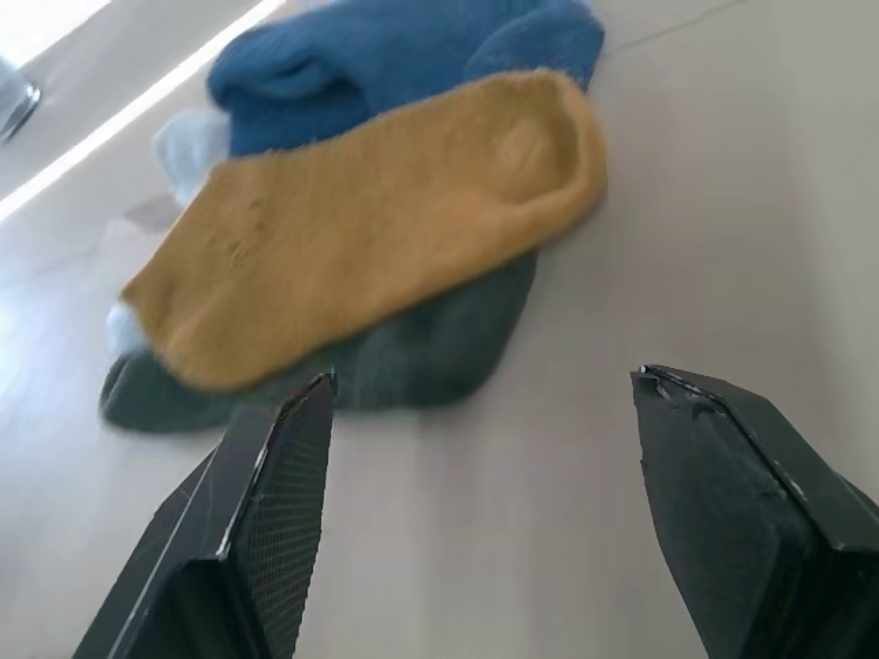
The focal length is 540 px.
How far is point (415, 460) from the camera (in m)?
0.16
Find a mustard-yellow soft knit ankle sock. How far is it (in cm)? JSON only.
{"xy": [300, 246], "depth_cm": 19.3}
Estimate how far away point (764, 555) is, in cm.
6.1
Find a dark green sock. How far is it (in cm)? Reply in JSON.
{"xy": [429, 356], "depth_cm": 16.0}
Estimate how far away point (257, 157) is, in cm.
21.7
